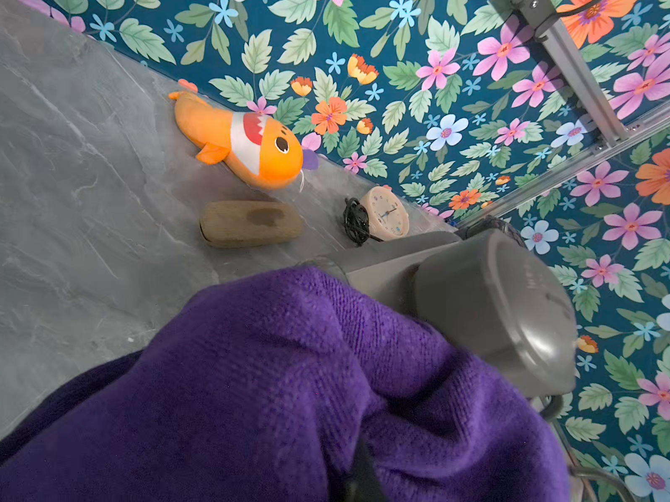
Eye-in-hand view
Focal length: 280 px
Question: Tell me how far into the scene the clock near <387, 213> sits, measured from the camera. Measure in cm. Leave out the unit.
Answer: 63.8

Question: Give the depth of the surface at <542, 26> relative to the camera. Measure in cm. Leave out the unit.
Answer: 44.1

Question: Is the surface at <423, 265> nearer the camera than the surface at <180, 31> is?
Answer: Yes.

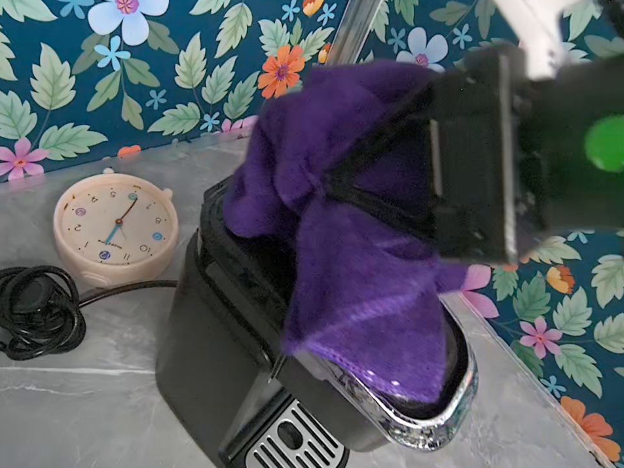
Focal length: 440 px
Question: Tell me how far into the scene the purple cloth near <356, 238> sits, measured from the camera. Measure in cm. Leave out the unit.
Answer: 18.5

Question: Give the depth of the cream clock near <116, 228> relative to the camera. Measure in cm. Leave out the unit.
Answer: 47.5

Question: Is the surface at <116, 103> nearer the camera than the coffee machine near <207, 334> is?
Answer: No.

